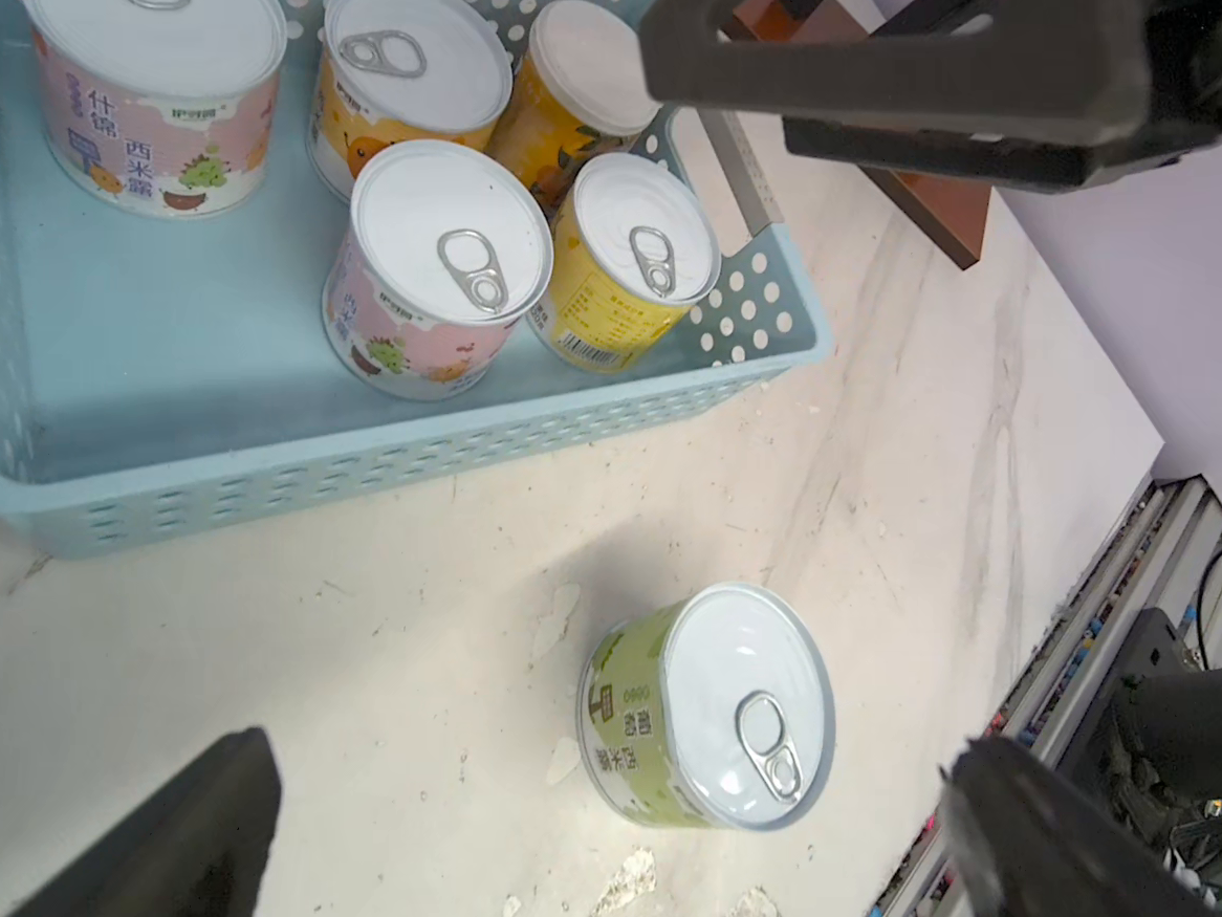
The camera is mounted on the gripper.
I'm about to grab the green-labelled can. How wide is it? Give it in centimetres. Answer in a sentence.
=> I'd say 9.5 cm.
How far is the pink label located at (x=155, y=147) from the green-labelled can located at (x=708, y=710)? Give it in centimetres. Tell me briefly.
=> Best guess: 25.6 cm.
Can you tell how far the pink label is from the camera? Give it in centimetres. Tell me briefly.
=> Somewhere near 23.8 cm.
